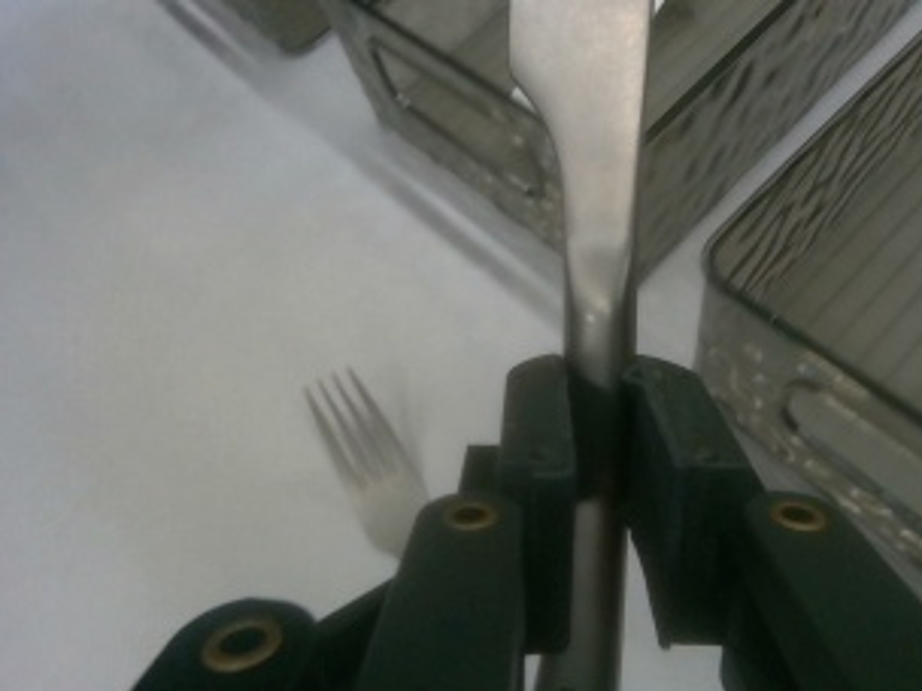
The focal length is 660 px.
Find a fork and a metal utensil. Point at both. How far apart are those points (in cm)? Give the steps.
Fork: pixel (380, 477), depth ≈ 23.0 cm
Metal utensil: pixel (577, 46), depth ≈ 7.8 cm
Difference in the image plane ≈ 9.8 cm
Depth difference = 23.0 - 7.8 = 15.2 cm
Distance = √(difference in the image plane² + depth difference²) = √(9.8² + 15.2²) = 18.1 cm
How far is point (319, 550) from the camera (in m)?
0.22
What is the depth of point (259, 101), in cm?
31.3
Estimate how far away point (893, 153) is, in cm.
23.8
